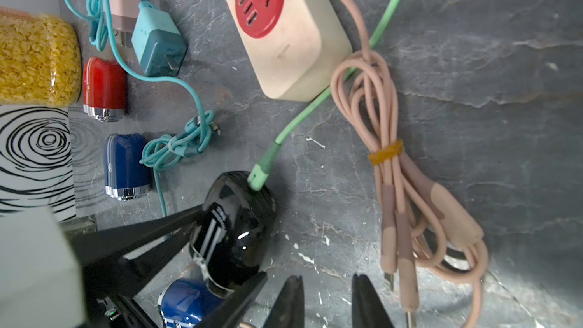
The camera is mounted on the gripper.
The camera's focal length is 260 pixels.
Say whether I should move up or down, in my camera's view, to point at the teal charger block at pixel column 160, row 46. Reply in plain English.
Go up to aim at the teal charger block at pixel column 160, row 46.

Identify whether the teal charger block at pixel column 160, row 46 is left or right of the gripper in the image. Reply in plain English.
Left.

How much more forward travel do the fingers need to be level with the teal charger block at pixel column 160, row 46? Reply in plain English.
That'd be 16.6 centimetres.

